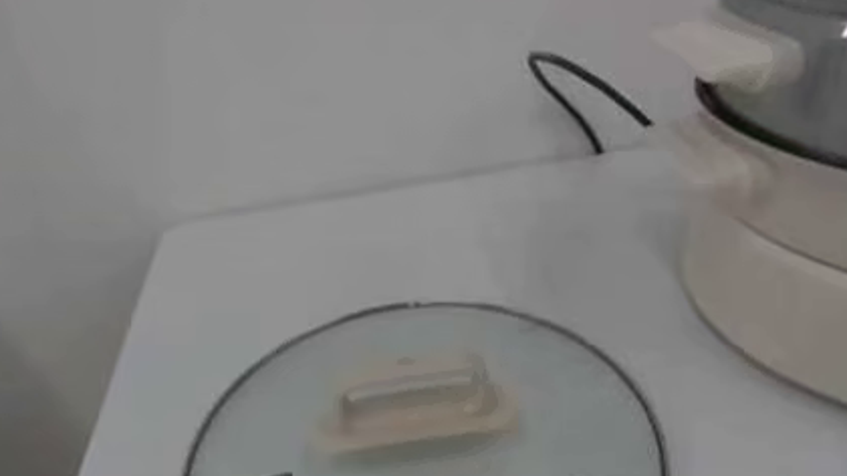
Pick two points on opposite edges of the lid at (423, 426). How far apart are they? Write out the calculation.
True size: about 28.3 cm
Edge pixels: (202, 426), (654, 426)
Size in pixels = 654 - 202 = 452 px
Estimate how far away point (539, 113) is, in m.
0.66
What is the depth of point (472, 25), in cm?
60.0
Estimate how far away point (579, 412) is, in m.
0.40
